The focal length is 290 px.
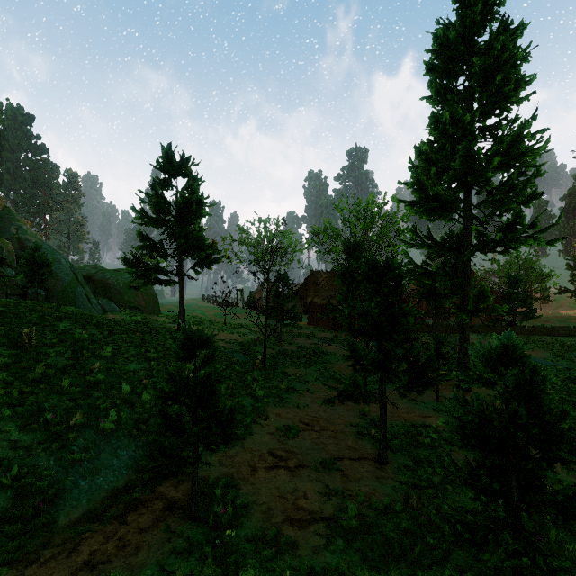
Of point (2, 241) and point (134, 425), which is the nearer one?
point (134, 425)

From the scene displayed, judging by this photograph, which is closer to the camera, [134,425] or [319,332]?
[134,425]

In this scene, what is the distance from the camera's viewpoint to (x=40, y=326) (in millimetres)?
11875

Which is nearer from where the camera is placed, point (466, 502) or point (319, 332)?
point (466, 502)

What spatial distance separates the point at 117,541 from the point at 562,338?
39.3 meters

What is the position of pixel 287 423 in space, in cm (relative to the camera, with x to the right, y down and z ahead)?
(-2, 507, 1079)

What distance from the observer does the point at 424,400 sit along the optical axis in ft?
50.6

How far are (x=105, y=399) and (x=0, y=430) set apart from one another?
2249 mm

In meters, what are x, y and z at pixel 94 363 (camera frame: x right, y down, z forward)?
(-7.04, 2.74, 10.51)

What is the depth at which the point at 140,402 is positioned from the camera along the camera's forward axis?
28.1ft

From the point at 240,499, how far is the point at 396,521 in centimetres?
322

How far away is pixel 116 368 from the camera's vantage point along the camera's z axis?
1056 cm

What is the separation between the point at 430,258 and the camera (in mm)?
27391

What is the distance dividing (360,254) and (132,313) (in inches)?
837

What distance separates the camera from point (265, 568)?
14.6ft

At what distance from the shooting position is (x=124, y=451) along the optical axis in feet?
22.4

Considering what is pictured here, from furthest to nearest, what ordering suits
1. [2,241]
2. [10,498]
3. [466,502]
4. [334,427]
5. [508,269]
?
[508,269] > [2,241] > [334,427] > [466,502] > [10,498]

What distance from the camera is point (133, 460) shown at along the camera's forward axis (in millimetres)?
6770

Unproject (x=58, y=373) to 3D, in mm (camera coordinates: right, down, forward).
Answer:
(-7280, 2721, 9117)

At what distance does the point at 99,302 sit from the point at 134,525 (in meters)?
24.3

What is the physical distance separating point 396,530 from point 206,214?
53.4 ft

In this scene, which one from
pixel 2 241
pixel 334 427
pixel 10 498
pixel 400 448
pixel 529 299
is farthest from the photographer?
pixel 529 299

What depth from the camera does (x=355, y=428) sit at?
1091cm
